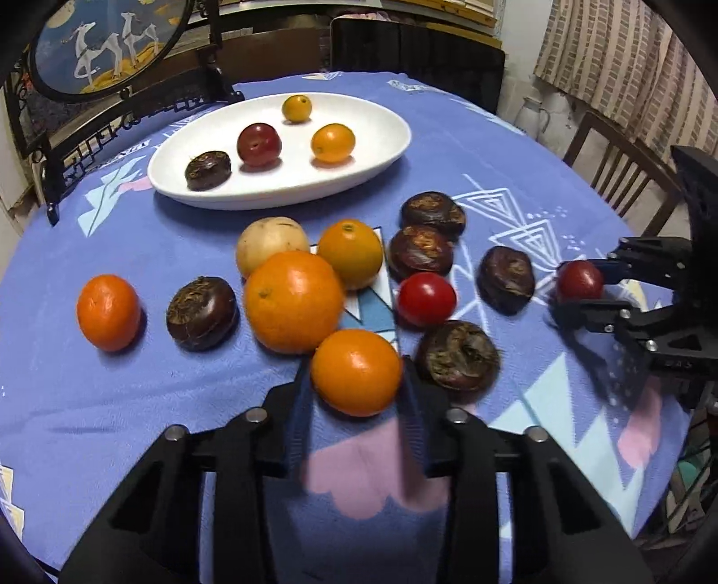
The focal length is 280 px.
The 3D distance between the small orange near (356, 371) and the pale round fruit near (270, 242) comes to 7.8 cm.
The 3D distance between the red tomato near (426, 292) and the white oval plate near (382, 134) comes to 20.3 cm.
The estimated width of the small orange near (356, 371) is 3.5 cm.
